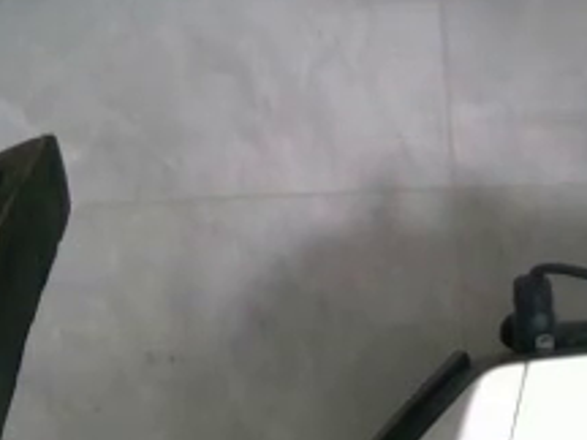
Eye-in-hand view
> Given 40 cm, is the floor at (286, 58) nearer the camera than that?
No
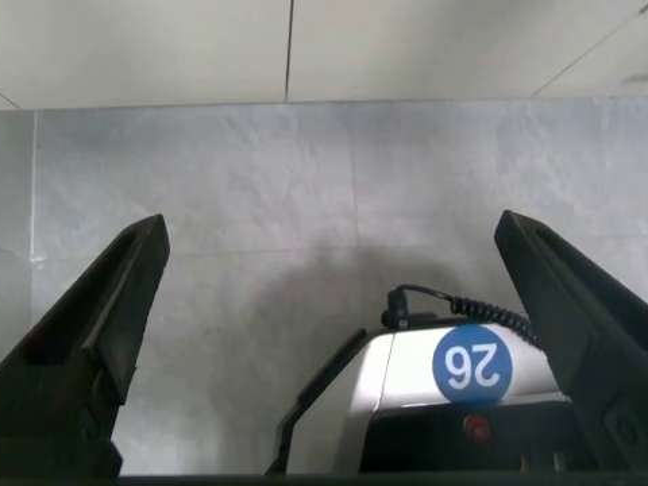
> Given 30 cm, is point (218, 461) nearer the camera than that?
No
